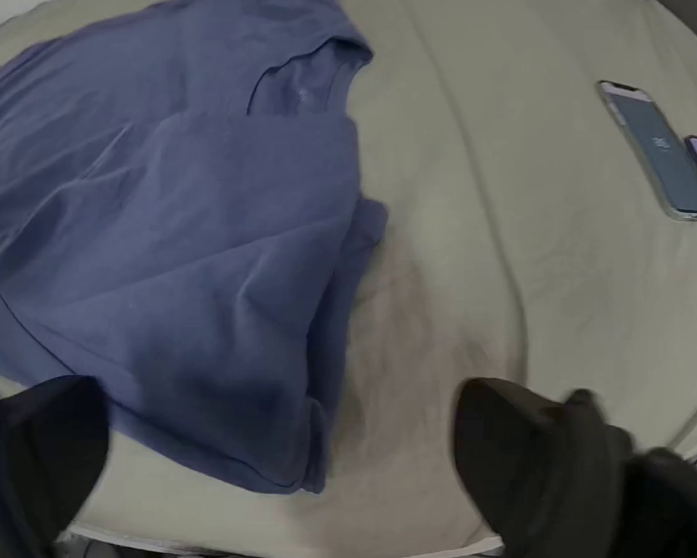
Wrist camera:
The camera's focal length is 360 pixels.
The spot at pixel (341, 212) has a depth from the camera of 0.188 metres.
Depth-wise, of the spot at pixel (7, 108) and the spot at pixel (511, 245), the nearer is the spot at pixel (511, 245).
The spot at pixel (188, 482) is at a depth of 0.125 metres.
